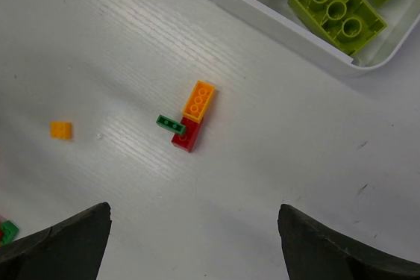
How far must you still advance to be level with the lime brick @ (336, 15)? Around 14.1 centimeters forward.
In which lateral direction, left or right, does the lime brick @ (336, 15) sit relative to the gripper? Right, I think.
